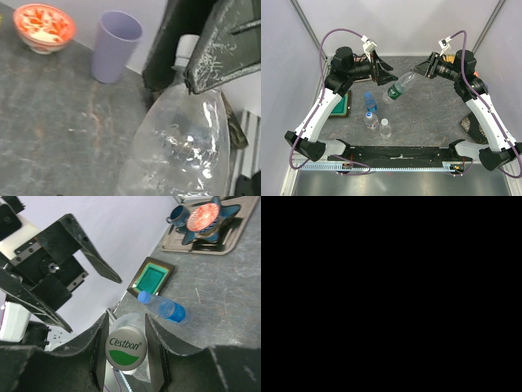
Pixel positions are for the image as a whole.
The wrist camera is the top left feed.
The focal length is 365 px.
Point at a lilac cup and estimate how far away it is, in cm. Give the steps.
Location: (114, 44)
Endpoints: (102, 82), (126, 13)
Span in the image = sqrt((126 - 102)**2 + (82 - 13)**2) = 73 px
True span ~ 14.4 cm
Distance from the camera = focal length * true span / span in the image = 365 * 14.4 / 73 = 72.0 cm
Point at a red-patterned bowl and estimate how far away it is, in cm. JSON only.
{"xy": [45, 24], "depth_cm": 74.9}
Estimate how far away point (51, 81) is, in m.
0.706
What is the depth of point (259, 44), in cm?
19.9
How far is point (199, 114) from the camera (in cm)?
19.4
